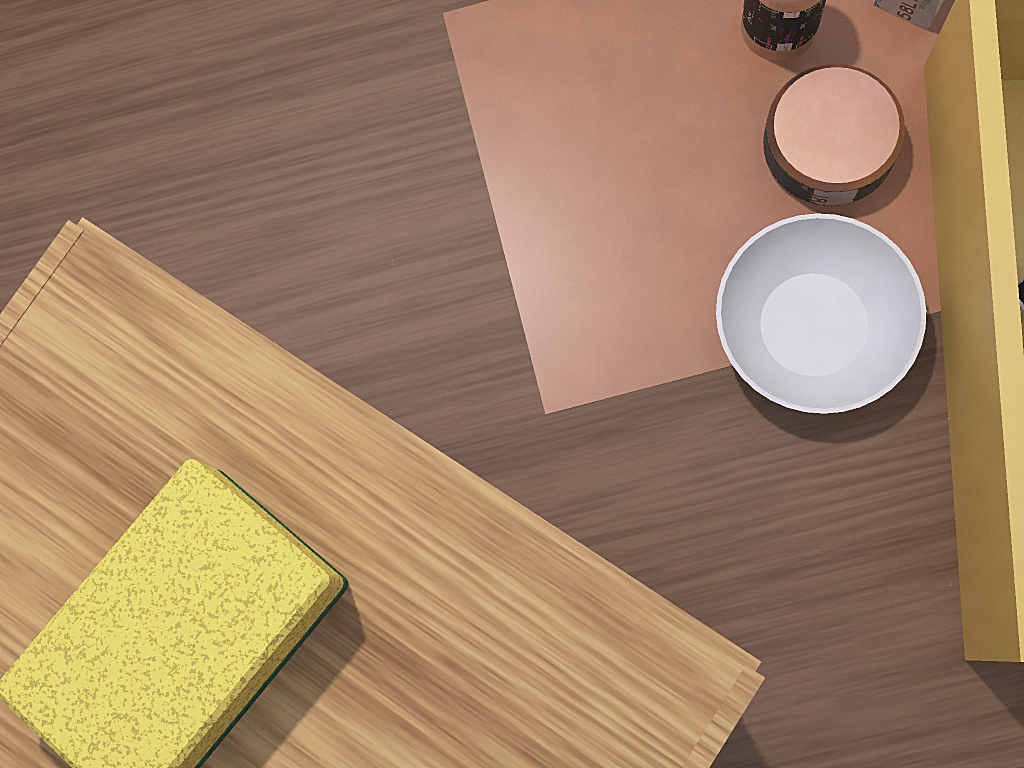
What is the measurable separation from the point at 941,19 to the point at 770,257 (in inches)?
8.02

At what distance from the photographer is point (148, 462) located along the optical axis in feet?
1.437

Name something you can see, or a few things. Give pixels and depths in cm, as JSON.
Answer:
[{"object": "bowl", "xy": [821, 313], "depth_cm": 82.5}]

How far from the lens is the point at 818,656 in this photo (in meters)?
0.789

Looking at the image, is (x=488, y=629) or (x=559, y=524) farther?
(x=559, y=524)

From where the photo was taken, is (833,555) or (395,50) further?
(395,50)

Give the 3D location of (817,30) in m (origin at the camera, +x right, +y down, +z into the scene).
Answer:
(0.200, -0.231, 0.856)

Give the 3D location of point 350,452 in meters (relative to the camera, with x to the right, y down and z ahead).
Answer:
(-0.053, 0.023, 0.431)

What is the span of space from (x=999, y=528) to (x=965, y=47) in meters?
0.274

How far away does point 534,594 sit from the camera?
416mm

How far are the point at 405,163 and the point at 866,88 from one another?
0.991ft

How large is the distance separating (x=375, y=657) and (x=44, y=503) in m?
0.125

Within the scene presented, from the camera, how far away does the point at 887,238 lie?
0.799m

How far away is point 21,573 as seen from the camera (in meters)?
0.435

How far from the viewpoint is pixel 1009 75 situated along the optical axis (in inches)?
32.95

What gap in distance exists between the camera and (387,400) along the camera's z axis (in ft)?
2.782

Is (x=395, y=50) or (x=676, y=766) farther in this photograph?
(x=395, y=50)

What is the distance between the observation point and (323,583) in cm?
39.6
